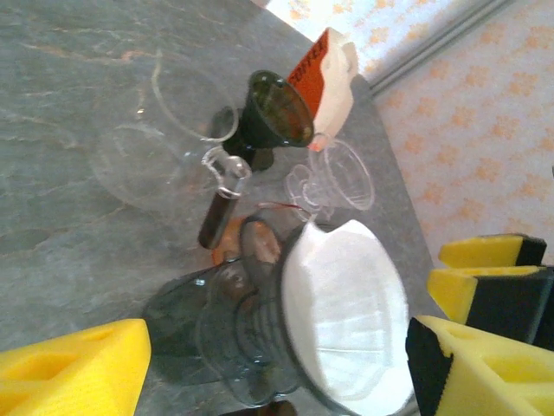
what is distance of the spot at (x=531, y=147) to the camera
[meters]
Approx. 0.681 m.
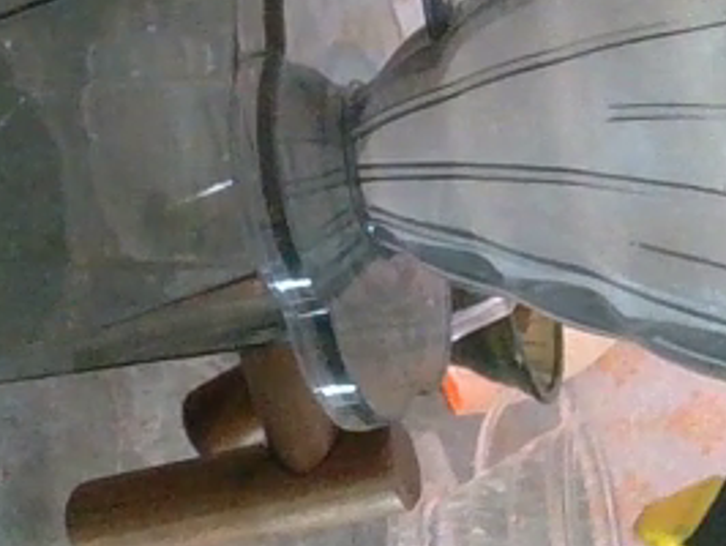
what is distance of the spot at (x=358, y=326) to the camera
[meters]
Approx. 0.187 m.
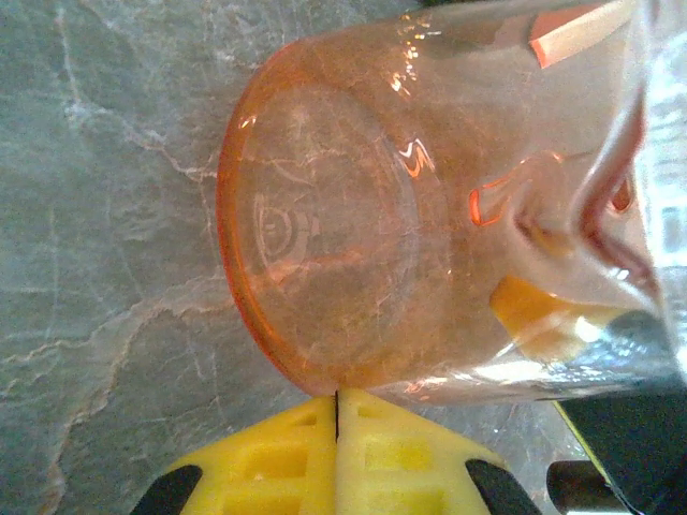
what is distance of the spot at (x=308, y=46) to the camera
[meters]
Approx. 0.128 m.
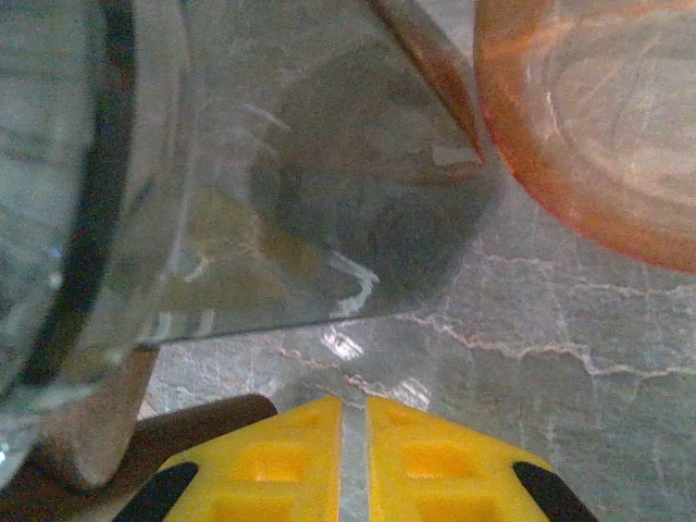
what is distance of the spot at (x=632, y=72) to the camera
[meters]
Approx. 0.101 m.
